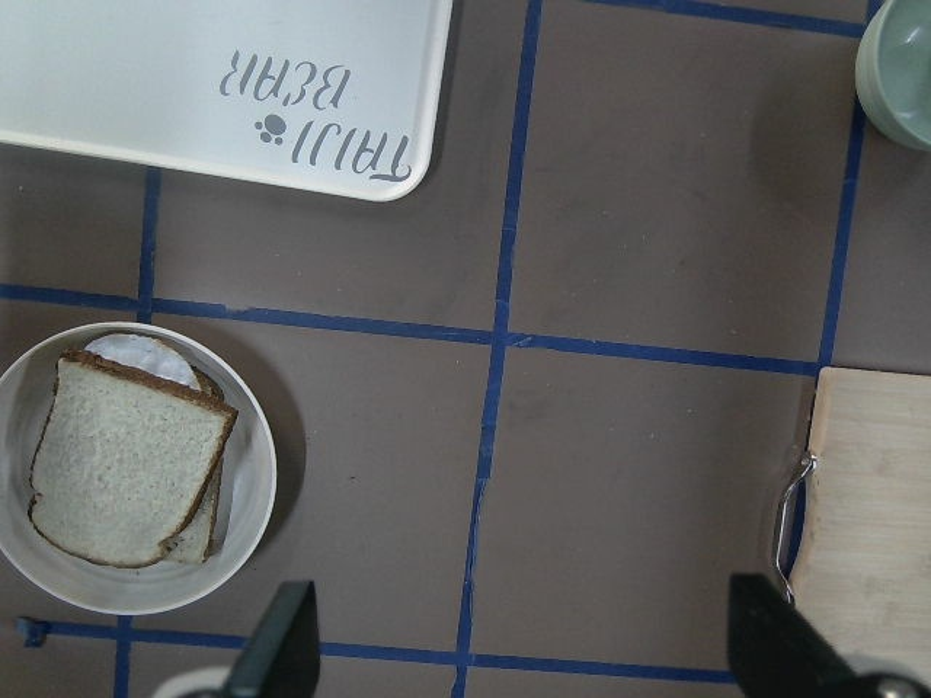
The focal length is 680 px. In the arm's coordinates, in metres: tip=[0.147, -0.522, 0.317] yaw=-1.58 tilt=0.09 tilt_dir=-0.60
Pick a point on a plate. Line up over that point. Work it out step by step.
Plate: pixel (166, 585)
Going straight down, the gripper lands at: (465, 415)
Offset right in the image ≈ -0.211 m
Offset up in the image ≈ -0.112 m
Image right, in the arm's axes = (cos(yaw), sin(yaw)) = (cos(-1.58), sin(-1.58)) = (-0.009, -1.000)
Image up, in the arm's axes = (-sin(yaw), cos(yaw)) = (1.000, -0.009)
Move = offset right · image right + offset up · image up = -0.211 · (-0.009, -1.000) + (-0.112) · (1.000, -0.009) = (-0.110, 0.212) m
New position = tip + move = (0.147, -0.522) + (-0.110, 0.212) = (0.037, -0.310) m
Length of the move = √((-0.110)² + 0.212²) = 0.239 m
Lined up before moving (within 0.02 m)? 0.239 ≥ 0.02, so no
